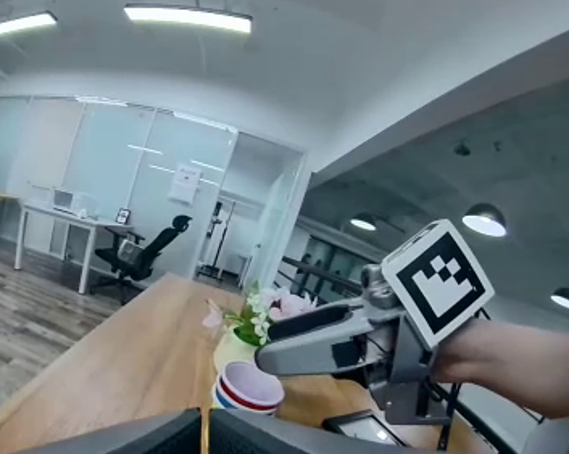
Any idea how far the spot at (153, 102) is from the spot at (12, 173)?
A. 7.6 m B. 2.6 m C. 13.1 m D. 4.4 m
B
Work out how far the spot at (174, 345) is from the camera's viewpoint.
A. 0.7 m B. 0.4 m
B
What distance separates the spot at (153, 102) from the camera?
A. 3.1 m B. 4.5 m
A
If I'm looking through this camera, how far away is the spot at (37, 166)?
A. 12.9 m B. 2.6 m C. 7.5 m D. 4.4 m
B
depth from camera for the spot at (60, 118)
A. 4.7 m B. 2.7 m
B
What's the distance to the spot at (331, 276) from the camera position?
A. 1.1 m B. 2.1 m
B
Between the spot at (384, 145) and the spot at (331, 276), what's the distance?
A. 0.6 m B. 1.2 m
B
